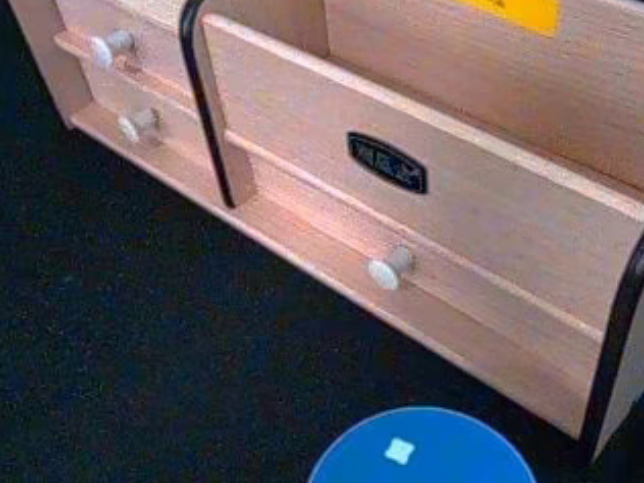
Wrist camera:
The point at column 333, row 371 has a depth from the camera of 10.7 inches.
Relative to the camera, the point at column 5, row 21 sits at a depth of 18.1 inches.
The point at column 192, row 29 lies at roughly 10.4 inches from the camera.
From the camera's viewpoint, the closer of the point at column 106, row 109 and the point at column 532, row 19 is the point at column 532, row 19.
The photo places the point at column 96, row 135 at a depth of 14.5 inches.
The distance separating the point at column 106, row 109 and the point at column 5, row 21 is roughly 5.2 inches.
From the lens, the point at column 206, row 261 is about 12.4 inches away.
